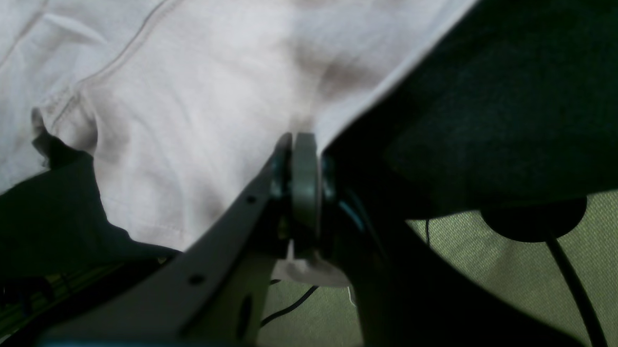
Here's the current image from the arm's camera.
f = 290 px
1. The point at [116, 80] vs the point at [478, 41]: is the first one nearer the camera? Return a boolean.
False
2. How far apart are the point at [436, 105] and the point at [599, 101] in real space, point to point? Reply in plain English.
About 4.1 cm apart.
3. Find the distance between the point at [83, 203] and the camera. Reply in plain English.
About 21.8 cm.
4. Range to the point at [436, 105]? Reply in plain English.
Maybe 9.5 cm.
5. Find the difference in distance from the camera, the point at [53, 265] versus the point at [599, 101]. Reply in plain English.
The point at [53, 265] is 20.9 cm farther back.
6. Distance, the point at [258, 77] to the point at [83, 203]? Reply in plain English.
My estimate is 19.3 cm.
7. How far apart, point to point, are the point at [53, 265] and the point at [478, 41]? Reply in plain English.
Roughly 38.8 cm in a straight line.
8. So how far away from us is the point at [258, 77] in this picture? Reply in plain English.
Depth: 11.4 cm.
